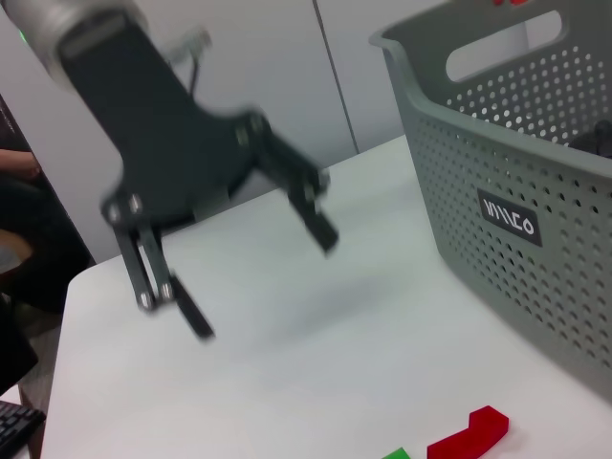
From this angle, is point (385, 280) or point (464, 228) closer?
point (464, 228)

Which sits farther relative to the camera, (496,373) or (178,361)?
(178,361)

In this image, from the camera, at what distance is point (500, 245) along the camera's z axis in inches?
13.90

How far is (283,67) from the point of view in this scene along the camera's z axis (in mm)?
748

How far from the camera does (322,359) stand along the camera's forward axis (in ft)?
1.419

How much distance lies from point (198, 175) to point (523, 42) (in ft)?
2.094

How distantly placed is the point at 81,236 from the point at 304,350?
45.8cm

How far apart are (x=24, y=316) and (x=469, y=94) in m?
2.139

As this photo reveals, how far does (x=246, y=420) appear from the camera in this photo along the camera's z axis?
0.402 m

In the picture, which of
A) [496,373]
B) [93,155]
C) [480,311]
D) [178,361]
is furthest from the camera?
[93,155]

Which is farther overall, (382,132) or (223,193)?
(382,132)

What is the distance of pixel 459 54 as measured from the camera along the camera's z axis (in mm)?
790

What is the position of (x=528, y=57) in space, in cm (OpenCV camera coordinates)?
(18.0, -14.6, 48.7)

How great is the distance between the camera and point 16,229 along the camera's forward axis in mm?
2089

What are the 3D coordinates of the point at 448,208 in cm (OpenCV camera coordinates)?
(9.7, -1.7, 41.5)

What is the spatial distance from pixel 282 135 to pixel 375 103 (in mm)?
134

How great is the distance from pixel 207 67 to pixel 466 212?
458 mm

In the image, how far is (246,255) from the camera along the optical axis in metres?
0.617

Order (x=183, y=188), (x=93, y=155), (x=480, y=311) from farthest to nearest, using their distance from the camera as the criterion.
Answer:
(x=93, y=155)
(x=480, y=311)
(x=183, y=188)

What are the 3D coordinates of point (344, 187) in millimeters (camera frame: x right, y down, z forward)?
(39, -54, 688)

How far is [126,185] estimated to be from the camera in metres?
0.320

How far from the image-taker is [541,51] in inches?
19.18

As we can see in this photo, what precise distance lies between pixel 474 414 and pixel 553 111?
297mm
